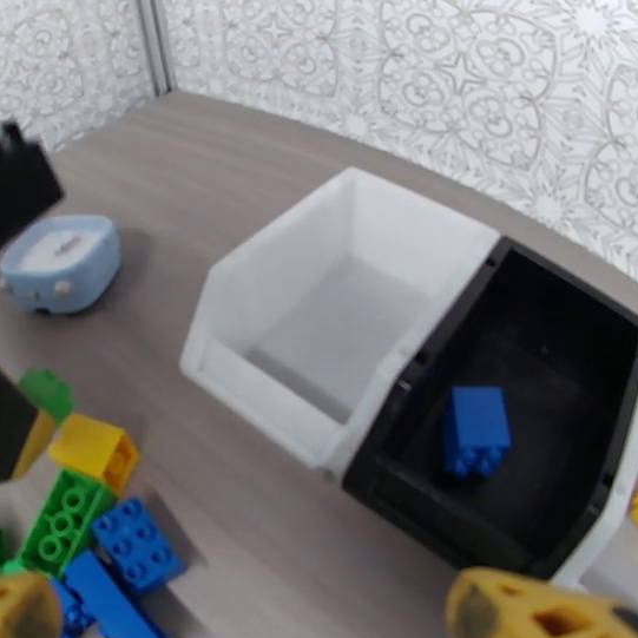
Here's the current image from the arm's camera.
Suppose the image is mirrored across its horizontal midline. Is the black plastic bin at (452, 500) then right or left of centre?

Right

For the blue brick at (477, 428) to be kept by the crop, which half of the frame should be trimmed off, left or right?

Left

